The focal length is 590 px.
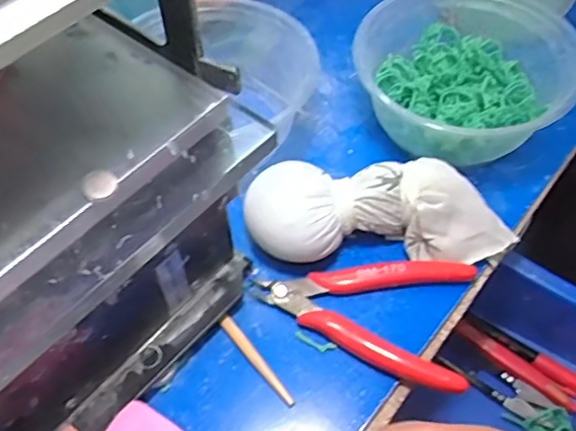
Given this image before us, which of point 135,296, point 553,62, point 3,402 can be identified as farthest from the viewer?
point 553,62

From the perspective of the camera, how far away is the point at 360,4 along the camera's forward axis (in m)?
0.500

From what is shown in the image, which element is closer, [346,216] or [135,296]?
[135,296]

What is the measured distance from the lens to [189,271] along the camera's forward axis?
0.302 m

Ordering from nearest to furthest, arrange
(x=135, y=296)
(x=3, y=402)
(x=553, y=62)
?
(x=3, y=402) < (x=135, y=296) < (x=553, y=62)

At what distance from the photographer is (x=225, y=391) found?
0.304 meters

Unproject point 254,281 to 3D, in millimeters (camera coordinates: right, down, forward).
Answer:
(-20, 38, 339)

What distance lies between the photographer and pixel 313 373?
310mm

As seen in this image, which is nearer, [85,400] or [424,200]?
[85,400]

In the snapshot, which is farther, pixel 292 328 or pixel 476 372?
pixel 476 372

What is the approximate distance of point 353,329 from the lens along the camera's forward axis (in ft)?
1.030

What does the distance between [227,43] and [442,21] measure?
152 mm

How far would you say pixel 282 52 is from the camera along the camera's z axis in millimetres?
400

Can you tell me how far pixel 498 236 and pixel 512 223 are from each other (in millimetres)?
25

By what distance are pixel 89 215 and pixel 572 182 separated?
915 mm

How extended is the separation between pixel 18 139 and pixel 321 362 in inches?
7.39

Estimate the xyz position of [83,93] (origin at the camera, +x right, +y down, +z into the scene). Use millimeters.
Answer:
(-78, -46, 224)

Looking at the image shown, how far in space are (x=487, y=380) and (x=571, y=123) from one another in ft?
0.638

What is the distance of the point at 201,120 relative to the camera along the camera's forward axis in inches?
8.33

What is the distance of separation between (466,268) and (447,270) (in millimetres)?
11

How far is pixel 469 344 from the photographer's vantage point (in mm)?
448

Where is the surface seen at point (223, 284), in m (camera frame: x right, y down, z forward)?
(-0.036, 0.039, 0.326)

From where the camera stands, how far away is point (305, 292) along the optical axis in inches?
12.97
